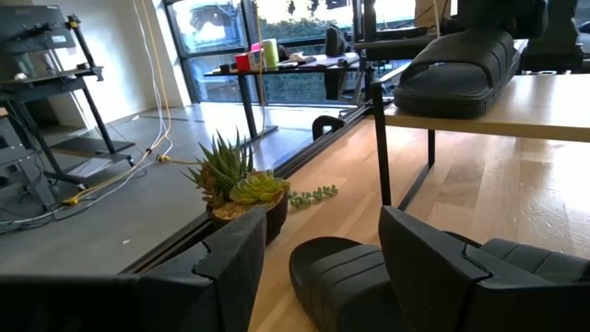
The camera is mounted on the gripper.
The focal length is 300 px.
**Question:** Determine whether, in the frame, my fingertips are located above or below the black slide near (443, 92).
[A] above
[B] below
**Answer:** [B]

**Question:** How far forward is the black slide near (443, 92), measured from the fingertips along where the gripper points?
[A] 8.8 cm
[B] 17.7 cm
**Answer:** [B]

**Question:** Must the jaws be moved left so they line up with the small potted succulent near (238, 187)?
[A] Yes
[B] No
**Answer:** [A]

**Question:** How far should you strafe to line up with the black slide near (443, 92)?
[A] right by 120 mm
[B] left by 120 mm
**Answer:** [A]

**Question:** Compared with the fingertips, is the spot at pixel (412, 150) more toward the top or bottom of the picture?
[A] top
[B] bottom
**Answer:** [A]

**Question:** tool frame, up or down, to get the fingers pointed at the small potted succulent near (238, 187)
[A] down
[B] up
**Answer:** [A]

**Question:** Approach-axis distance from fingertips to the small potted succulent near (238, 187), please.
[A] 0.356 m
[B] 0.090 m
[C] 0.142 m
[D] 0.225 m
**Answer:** [D]

